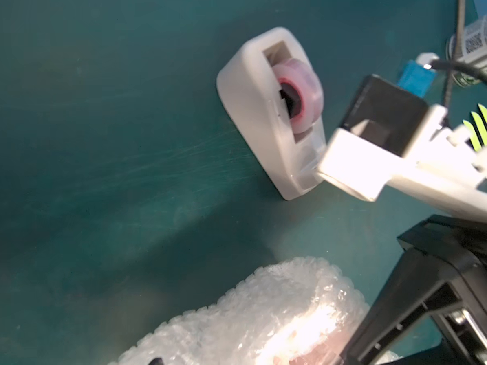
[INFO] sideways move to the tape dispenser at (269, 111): Right by 0.4 inches
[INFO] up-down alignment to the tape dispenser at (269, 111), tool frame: Up by 1.9 inches
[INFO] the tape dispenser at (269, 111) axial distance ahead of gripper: 5.2 inches
